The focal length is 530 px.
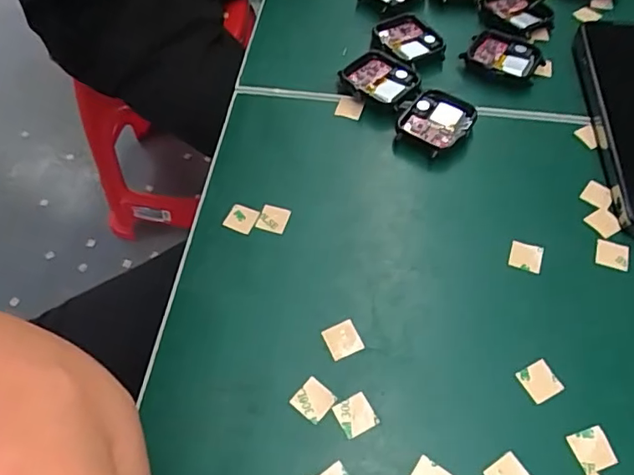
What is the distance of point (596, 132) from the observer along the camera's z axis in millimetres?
317

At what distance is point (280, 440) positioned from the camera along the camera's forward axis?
0.224 meters

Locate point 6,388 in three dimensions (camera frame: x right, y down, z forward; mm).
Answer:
(-64, 31, 110)

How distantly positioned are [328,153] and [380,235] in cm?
6.4

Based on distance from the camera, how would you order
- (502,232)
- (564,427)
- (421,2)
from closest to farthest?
(564,427), (502,232), (421,2)

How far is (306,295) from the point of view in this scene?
26.3cm

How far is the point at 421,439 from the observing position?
0.734ft

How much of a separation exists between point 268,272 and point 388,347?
2.81 inches

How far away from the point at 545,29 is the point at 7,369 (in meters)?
0.378

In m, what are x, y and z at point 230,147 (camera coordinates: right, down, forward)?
(-0.054, -0.056, 0.331)

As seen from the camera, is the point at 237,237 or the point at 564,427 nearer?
the point at 564,427

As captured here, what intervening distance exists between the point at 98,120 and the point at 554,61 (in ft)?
2.493

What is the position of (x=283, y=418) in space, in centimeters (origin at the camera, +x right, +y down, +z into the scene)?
(-1.4, 7.8, 23.0)

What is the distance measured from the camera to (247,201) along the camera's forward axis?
0.291 metres

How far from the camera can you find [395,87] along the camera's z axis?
332 millimetres

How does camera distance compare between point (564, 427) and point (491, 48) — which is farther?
point (491, 48)

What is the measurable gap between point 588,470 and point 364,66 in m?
0.250

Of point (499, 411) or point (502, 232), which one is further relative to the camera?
point (502, 232)

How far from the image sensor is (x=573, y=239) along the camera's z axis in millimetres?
281

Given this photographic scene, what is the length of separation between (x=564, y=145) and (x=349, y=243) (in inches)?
5.83

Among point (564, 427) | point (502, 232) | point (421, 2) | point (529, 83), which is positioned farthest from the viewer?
point (421, 2)

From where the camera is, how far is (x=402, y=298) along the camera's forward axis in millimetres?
260

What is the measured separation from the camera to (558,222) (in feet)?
0.946
